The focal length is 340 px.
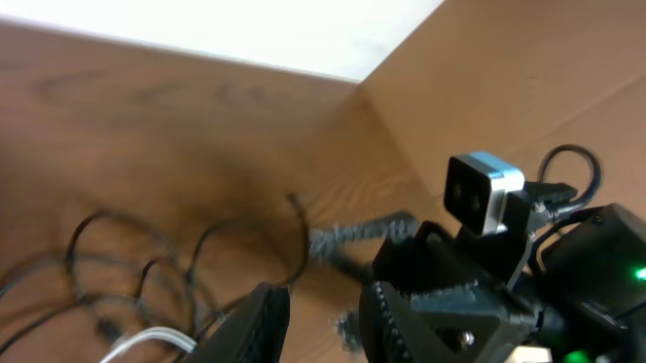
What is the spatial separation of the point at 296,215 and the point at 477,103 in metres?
0.575

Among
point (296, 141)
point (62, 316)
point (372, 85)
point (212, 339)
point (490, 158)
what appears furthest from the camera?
point (372, 85)

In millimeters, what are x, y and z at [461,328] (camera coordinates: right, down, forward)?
(67, 71, 160)

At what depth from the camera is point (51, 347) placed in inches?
10.56

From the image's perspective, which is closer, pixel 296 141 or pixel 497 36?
pixel 296 141

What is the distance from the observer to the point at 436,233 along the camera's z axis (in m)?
0.250

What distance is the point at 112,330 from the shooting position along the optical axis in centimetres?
30.0

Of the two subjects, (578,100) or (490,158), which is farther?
(578,100)

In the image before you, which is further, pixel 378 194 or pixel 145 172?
pixel 378 194

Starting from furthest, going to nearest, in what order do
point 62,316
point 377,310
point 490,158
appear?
point 62,316, point 490,158, point 377,310

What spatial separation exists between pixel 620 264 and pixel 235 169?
0.442 m

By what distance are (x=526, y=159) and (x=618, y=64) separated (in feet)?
0.814

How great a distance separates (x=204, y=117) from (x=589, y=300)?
0.499 metres

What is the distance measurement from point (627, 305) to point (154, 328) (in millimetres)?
373

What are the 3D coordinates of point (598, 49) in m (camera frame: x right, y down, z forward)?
(0.561, -0.269, 0.671)

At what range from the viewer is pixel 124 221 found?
35.6 cm

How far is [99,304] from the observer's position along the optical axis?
0.303 meters

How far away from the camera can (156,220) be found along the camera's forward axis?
38.1 centimetres

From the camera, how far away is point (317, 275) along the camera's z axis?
1.648 feet

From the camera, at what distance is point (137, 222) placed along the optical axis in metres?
0.365

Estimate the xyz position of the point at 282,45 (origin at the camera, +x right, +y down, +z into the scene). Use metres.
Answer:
(-0.083, -0.278, 0.683)

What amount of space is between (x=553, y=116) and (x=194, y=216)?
77.1 centimetres

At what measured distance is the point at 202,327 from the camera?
35.2 cm
